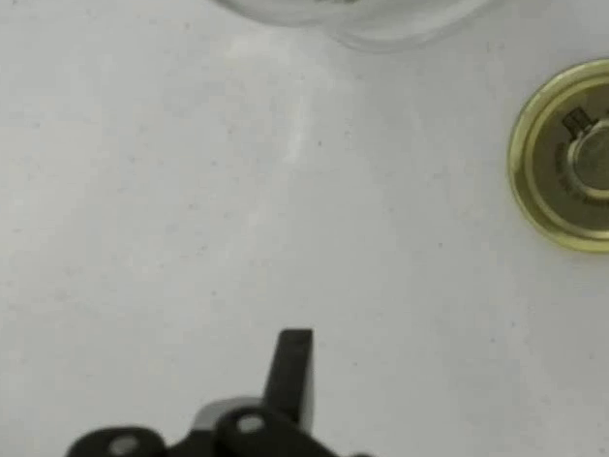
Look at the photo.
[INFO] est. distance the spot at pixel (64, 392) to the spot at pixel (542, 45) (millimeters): 245
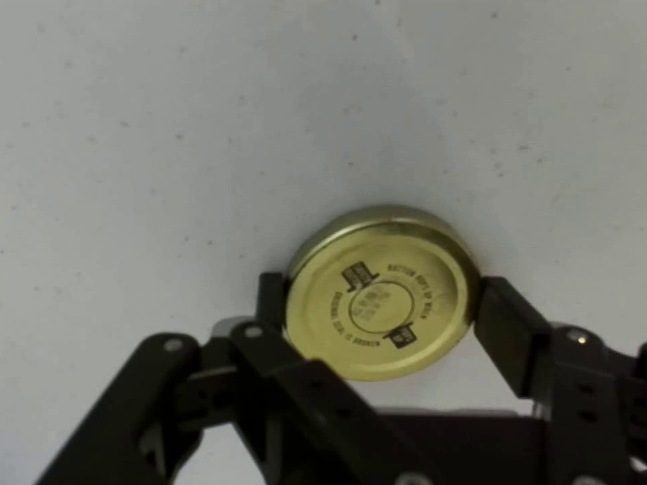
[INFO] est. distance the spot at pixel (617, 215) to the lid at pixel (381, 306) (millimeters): 82
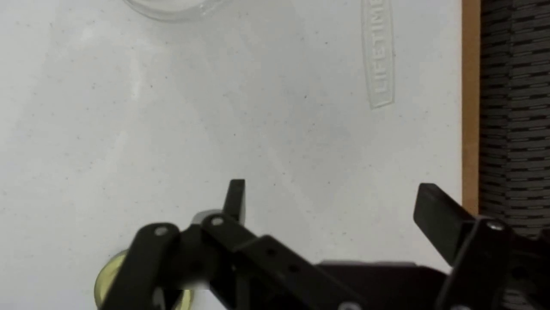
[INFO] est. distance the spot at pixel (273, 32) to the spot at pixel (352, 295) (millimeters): 158
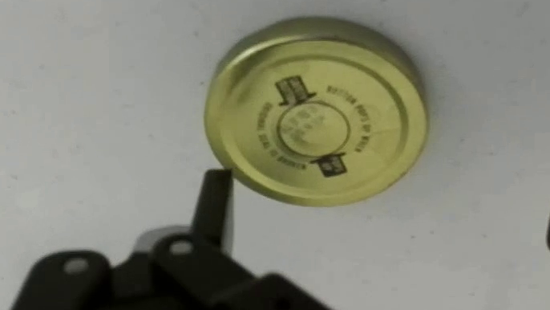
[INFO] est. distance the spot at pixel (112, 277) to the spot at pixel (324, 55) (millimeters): 81
